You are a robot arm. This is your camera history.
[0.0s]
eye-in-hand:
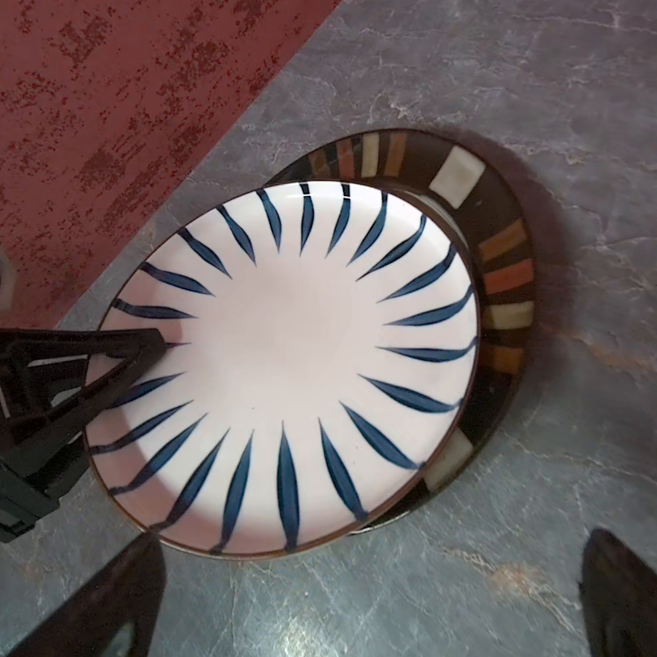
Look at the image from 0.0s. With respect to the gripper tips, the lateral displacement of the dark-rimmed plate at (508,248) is 73 millimetres to the right.
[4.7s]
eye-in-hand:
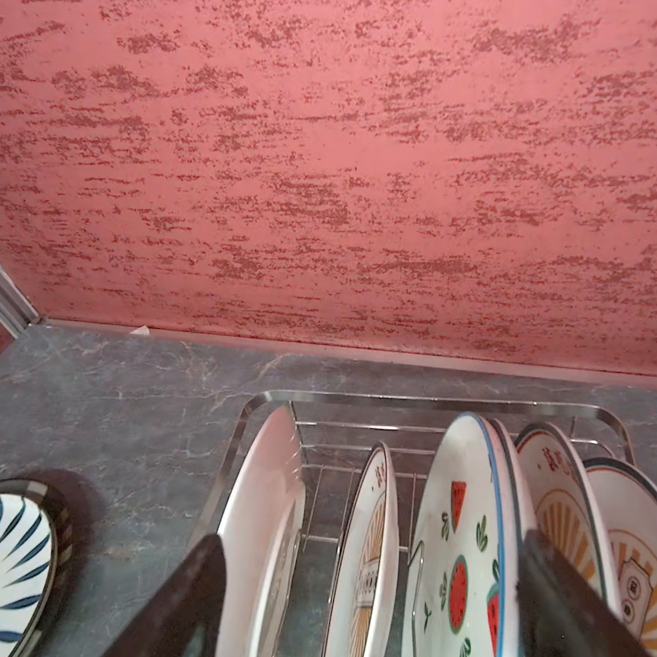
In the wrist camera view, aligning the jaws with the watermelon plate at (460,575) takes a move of 62 millimetres to the right and 179 millimetres down.
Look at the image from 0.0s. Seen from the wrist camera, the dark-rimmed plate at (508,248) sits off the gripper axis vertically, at 11 millimetres up.
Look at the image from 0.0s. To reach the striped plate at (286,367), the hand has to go left.
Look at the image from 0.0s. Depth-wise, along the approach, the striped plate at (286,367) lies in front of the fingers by 141 millimetres.
